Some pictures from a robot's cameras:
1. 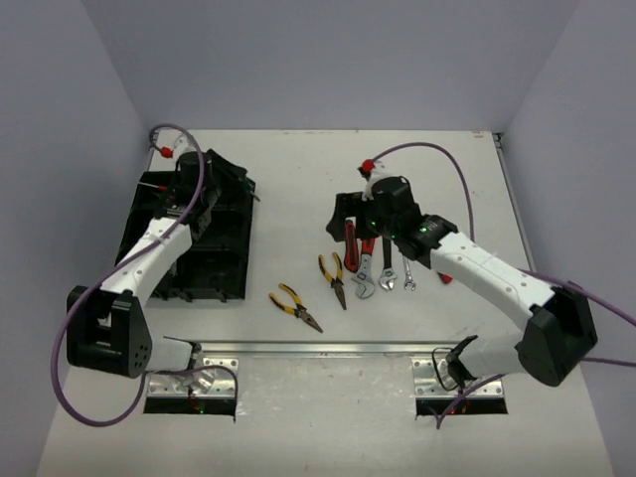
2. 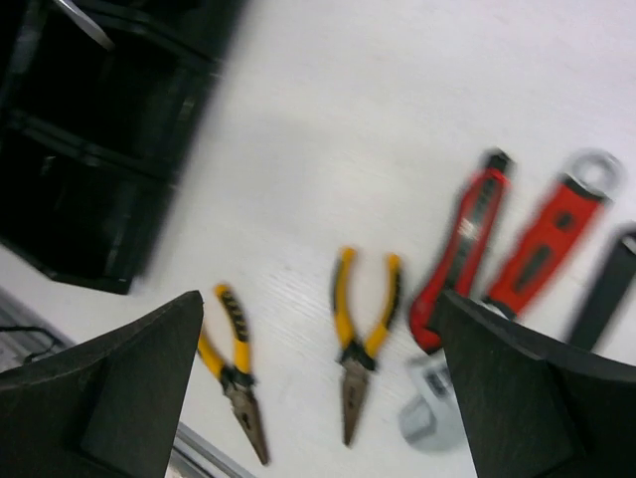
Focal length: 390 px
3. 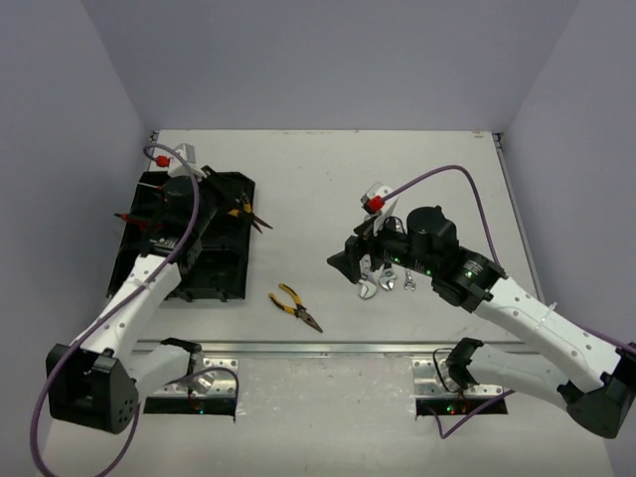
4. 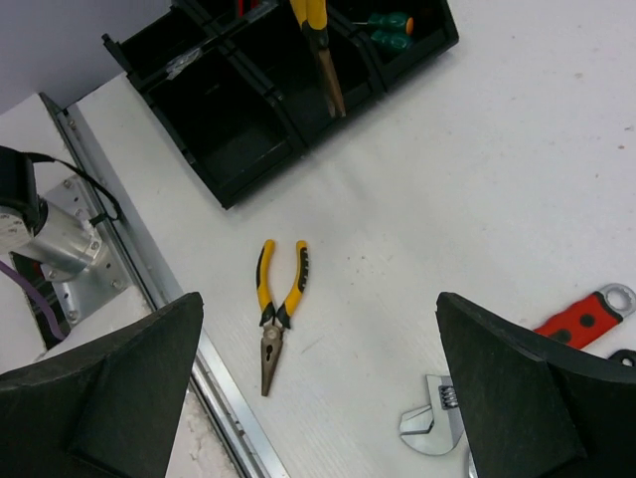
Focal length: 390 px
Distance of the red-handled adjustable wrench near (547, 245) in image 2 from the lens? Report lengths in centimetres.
Approximately 27.0 cm.
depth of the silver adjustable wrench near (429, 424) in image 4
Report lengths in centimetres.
Close to 34.6 cm.
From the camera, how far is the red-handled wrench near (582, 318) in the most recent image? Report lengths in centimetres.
35.4 cm.
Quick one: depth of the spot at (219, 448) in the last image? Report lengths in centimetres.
About 37.5 cm from the camera.
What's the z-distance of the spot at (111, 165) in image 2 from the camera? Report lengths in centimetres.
It's about 34.4 cm away.
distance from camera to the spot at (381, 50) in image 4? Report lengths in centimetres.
I'd estimate 50.3 cm.
